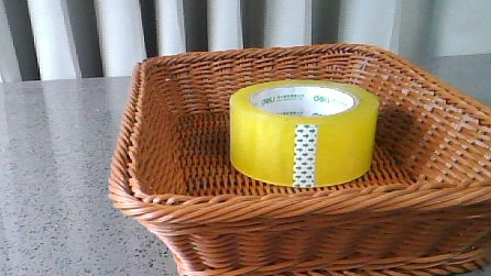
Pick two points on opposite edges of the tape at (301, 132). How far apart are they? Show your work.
Physical size: about 10.4 cm
Edges: (230, 134), (373, 134)
Apparent size = 373 - 230 = 143 px
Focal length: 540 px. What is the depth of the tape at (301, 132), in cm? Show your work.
Depth = focal length * physical size / apparent size = 540 * 10.4 / 143 = 39.3 cm
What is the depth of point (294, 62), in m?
0.541
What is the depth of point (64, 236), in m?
0.364
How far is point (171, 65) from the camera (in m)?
0.535
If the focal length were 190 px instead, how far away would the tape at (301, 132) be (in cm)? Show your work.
Depth = focal length * physical size / apparent size = 190 * 10.4 / 143 = 13.8 cm
